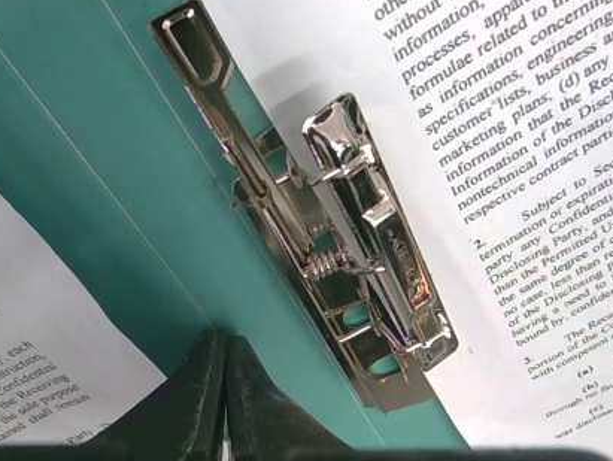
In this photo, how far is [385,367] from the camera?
174 mm

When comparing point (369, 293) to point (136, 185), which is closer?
point (136, 185)

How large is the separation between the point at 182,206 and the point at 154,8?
0.146ft

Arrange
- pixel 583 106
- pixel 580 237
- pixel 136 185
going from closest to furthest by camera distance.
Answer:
pixel 136 185 < pixel 583 106 < pixel 580 237

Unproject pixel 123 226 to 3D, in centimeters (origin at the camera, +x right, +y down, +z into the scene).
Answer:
(-4.4, -0.1, 13.7)

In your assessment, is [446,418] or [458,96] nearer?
[458,96]

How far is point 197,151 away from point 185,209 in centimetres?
1.5

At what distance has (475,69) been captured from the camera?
0.14m

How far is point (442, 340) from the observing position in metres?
0.17

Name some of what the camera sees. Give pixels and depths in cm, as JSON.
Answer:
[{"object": "folder", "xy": [61, 136], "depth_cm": 12.4}, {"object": "clip", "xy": [346, 255], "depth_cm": 15.0}]

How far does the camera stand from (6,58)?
11.5 centimetres

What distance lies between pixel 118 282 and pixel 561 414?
16.2 cm

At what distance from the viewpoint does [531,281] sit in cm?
18.1

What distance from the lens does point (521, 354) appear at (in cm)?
19.5

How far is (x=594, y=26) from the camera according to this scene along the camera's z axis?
14.3 cm

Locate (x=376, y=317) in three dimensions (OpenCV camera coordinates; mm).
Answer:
(19, 24, 163)

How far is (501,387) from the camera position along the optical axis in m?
0.20

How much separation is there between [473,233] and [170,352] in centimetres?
8.9
